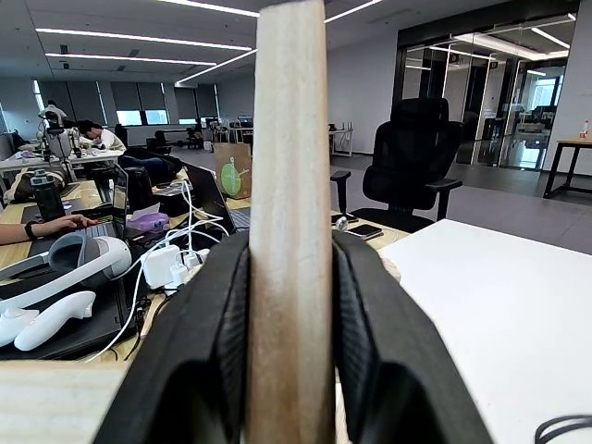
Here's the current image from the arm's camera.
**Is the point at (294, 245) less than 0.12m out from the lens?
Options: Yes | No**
Yes

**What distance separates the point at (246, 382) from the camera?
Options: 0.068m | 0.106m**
0.068m

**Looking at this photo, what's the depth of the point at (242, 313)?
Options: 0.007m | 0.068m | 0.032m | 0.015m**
0.068m

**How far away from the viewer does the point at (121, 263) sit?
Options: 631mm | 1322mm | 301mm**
631mm

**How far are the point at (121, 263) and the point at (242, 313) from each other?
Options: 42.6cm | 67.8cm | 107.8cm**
67.8cm

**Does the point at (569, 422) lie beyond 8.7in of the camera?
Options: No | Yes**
Yes

